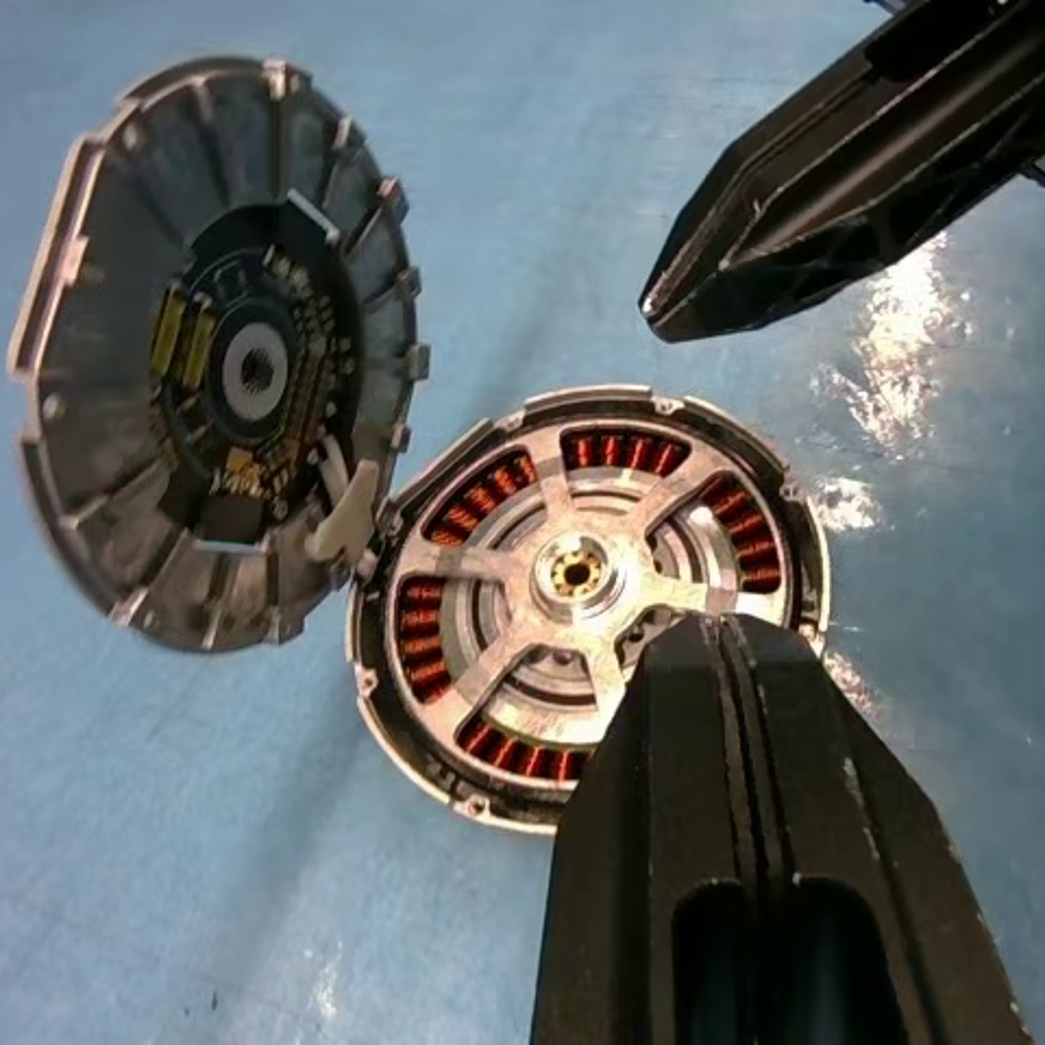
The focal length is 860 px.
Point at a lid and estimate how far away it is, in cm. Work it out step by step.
Position in the image: (223, 288)
Edge pixels: (139, 627), (304, 72)
Size in the image = sqrt((304 - 139)**2 + (627 - 72)**2) = 579 px
Physical size ~ 8.1 cm
Depth = focal length * physical size / size in the image = 860 * 8.1 / 579 = 12.0 cm
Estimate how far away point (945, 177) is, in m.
0.121
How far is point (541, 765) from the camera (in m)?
0.153
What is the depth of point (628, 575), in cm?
16.4
